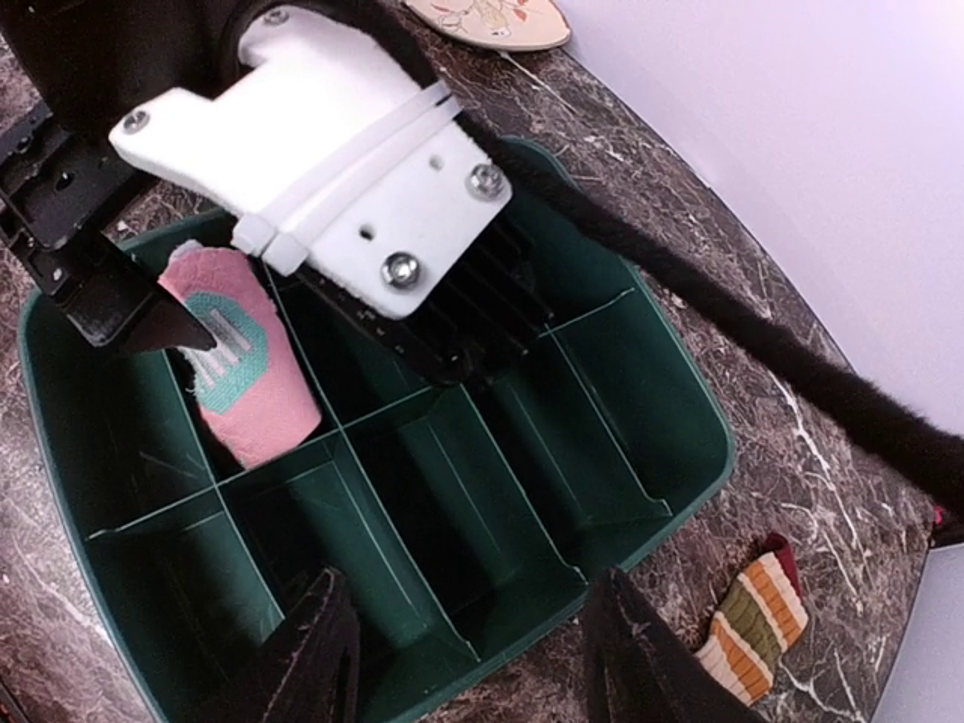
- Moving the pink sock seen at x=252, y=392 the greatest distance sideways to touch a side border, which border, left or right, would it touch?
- Right.
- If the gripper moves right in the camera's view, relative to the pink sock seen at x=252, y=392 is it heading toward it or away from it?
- Away from it.
